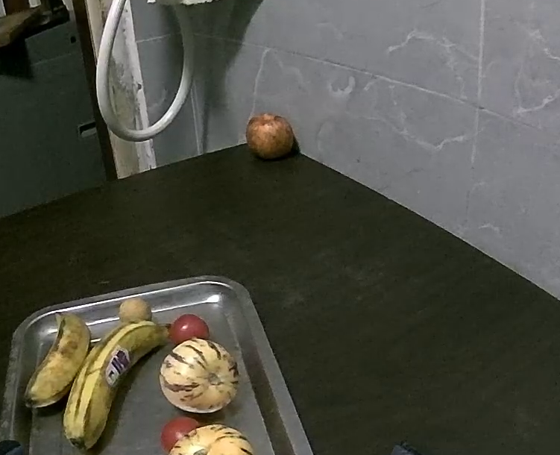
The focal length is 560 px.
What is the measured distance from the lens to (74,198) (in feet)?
2.268

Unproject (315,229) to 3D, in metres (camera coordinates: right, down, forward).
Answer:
(0.037, 0.002, 0.594)

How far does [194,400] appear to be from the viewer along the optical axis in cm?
35.2

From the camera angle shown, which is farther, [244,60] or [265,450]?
[244,60]

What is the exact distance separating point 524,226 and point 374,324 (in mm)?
184

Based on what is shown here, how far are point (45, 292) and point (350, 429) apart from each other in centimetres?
32.7

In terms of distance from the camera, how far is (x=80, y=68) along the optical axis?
1.269 metres

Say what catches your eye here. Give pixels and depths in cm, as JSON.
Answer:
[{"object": "table", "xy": [463, 336], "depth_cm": 44.1}]

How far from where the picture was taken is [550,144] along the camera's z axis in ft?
1.487

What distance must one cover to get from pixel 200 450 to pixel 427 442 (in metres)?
0.157

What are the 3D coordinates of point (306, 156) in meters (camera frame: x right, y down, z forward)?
(0.037, -0.099, 0.769)

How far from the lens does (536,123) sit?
460 millimetres

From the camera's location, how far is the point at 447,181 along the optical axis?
1.887 feet

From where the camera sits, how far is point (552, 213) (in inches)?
18.58

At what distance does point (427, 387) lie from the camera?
0.392 m

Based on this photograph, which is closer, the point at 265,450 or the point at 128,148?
the point at 265,450

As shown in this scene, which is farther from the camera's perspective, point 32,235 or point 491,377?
point 32,235

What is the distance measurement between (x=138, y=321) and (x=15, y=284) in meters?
0.189
